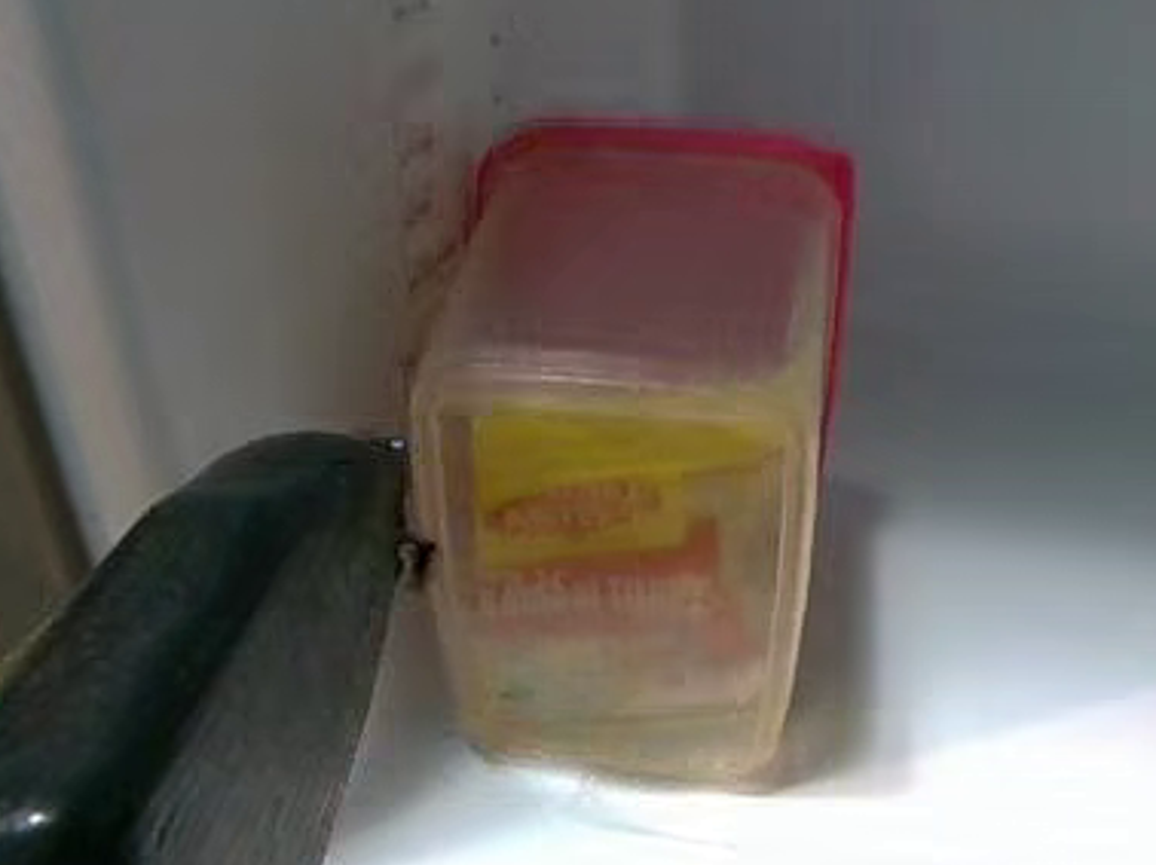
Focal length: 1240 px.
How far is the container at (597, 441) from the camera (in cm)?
17.7
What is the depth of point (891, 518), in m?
0.264
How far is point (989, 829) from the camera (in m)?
0.196
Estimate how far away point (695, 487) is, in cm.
17.8
